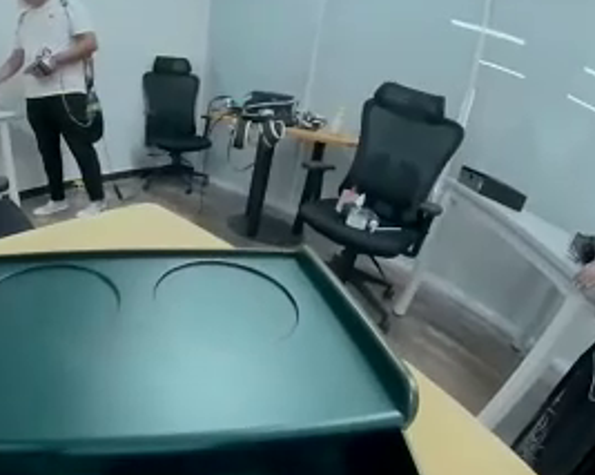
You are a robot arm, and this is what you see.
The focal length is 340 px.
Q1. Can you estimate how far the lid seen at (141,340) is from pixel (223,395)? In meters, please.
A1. It comes to 0.045 m.

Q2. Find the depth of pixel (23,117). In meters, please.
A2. Maybe 1.985 m.

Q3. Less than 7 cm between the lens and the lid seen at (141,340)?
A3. No

